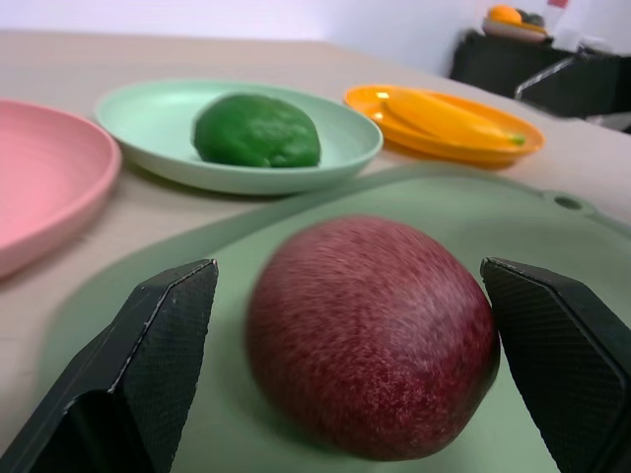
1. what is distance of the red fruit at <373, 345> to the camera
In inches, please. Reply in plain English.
In this image, the depth of the red fruit at <373, 345> is roughly 3.2 inches.
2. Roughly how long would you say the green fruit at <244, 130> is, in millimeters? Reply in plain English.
Along its longest axis, the green fruit at <244, 130> measures 71 millimeters.
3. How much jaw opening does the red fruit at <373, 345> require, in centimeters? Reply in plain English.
The width across the red fruit at <373, 345> works out to 5.9 centimeters.
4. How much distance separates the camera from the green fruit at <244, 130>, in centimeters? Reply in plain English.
The camera sees the green fruit at <244, 130> at a depth of 22.0 centimeters.
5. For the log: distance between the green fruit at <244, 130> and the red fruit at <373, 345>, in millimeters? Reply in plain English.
The vector from the green fruit at <244, 130> to the red fruit at <373, 345> has a length of 170 millimeters.
